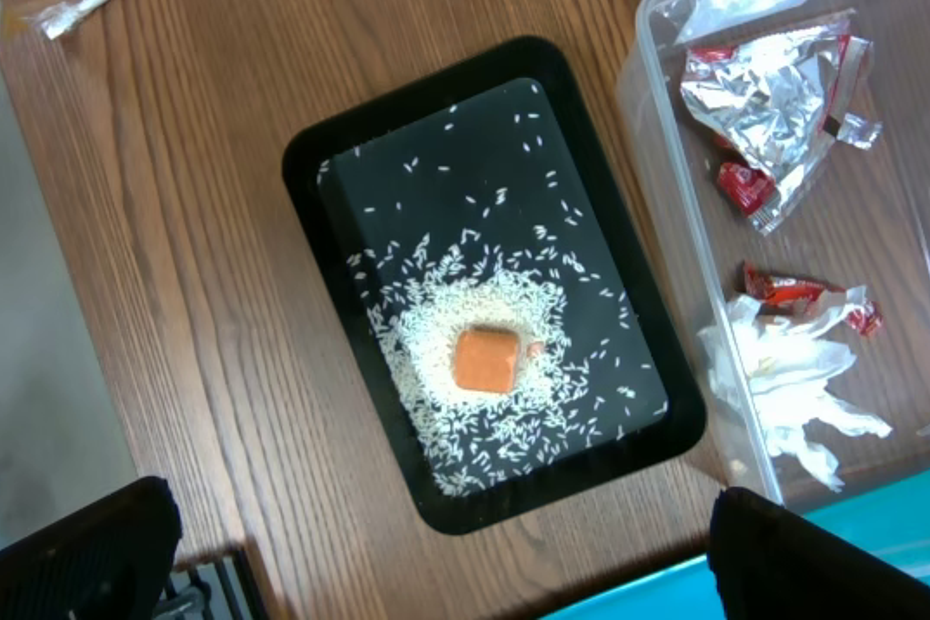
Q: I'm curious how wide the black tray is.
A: Roughly 20.0 cm.
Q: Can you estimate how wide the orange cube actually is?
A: About 3.8 cm.
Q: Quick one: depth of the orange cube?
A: I'd say 35.6 cm.
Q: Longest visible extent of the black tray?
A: Looks like 29.0 cm.
